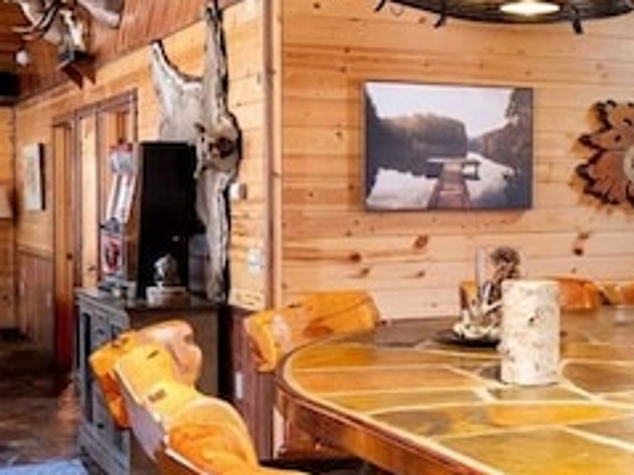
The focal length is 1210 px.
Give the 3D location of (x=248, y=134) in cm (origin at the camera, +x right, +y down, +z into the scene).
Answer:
(-31, -48, 577)

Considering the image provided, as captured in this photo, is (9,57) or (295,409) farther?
(9,57)

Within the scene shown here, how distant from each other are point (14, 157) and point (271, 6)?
761 centimetres

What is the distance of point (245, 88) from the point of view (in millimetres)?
5834

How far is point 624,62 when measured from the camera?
19.9 ft

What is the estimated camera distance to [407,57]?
5.67 m

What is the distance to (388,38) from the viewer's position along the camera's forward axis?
5.64m

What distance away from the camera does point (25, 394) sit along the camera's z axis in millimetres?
8747

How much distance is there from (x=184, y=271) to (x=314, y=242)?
1131 mm

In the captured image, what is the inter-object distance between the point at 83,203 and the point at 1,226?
315 centimetres

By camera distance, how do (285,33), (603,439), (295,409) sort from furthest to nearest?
(285,33)
(295,409)
(603,439)

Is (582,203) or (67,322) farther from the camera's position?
(67,322)

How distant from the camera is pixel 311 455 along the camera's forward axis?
297 cm

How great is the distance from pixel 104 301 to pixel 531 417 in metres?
4.64

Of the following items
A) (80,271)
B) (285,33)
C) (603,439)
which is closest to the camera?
(603,439)

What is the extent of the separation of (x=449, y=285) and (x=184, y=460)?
4.62m

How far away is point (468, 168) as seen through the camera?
18.9 feet

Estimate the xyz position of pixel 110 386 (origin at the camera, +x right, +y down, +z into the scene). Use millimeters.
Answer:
(-315, 230, 1915)

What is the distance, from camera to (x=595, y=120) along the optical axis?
603 centimetres

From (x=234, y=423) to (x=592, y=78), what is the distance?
492 centimetres

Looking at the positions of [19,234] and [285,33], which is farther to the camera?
[19,234]

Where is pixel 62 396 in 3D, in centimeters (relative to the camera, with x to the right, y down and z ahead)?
(-173, 110, 855)

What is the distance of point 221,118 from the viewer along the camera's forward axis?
236 inches
